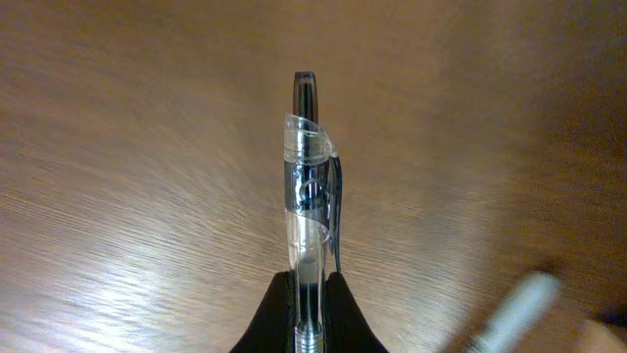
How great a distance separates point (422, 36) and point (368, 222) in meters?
0.08

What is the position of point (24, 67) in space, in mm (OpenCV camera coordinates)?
(-140, -53, 151)

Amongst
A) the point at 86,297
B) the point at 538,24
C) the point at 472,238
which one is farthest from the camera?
the point at 86,297

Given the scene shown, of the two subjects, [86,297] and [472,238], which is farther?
[86,297]

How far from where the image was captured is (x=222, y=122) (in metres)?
0.15

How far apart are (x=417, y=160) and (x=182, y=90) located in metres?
0.11

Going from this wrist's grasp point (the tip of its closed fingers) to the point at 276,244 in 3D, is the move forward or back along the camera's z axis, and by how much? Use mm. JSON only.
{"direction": "forward", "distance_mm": 62}

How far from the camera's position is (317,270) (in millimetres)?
81

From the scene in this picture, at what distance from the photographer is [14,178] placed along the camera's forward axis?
0.17 metres

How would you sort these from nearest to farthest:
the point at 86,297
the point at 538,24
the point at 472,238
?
the point at 538,24, the point at 472,238, the point at 86,297

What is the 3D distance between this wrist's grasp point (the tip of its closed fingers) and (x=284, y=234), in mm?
62

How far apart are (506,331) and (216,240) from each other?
15.1 centimetres

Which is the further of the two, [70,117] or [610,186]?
[70,117]

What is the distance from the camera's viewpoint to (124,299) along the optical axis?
17.6 cm

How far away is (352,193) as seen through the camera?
0.15 m

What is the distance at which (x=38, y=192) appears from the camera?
0.17 metres

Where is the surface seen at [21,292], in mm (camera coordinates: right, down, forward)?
(-171, 67, 183)

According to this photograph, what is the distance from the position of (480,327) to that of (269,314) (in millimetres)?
134

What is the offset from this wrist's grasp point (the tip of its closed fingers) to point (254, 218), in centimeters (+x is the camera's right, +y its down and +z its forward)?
(-2.9, -1.4, 6.0)

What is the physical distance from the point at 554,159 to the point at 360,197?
8.4 cm

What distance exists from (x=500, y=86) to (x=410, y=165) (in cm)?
4.8

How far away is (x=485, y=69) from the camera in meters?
0.13

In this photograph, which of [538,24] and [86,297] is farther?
[86,297]

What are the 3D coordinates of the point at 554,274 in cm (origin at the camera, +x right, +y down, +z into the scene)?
(11.0, 4.5, 14.6)

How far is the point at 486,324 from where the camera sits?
0.508ft

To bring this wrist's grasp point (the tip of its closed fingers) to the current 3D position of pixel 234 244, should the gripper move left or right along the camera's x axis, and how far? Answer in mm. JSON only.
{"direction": "left", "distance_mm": 40}

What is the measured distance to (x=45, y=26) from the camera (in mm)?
146
